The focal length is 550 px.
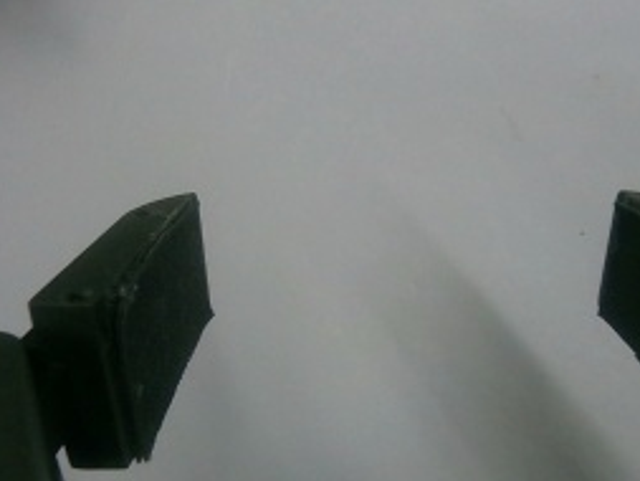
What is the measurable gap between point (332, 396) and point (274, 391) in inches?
0.66

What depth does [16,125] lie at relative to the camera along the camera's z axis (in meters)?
0.250

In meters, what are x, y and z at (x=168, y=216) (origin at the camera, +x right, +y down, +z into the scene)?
(-0.026, -0.004, 0.096)

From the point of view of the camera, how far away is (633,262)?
0.090m

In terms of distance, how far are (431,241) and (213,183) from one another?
8.2 cm

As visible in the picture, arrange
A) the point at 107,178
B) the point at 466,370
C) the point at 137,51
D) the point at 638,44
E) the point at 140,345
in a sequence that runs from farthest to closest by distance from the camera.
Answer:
the point at 137,51 → the point at 107,178 → the point at 638,44 → the point at 466,370 → the point at 140,345

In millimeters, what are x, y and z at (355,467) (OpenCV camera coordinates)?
(9, 56, 135)

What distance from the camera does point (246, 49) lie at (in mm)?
231

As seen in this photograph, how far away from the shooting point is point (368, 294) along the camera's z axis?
0.158m

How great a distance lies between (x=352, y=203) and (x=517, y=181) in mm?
52

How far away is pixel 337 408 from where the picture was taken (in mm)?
144

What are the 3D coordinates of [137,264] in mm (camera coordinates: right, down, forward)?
(-26, 3, 81)

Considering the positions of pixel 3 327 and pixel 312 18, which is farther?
pixel 312 18

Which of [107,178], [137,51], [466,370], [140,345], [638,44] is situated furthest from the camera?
[137,51]

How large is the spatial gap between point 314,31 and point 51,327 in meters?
0.183

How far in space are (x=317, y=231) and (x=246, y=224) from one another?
2.5 centimetres

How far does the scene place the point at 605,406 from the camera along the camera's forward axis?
125 mm

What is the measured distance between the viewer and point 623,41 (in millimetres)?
178

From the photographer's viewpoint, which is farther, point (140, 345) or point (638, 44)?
point (638, 44)

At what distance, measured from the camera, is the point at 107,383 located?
0.242 feet

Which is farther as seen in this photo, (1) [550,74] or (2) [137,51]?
(2) [137,51]

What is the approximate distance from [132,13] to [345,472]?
233 mm

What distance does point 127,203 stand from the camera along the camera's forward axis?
20.5cm
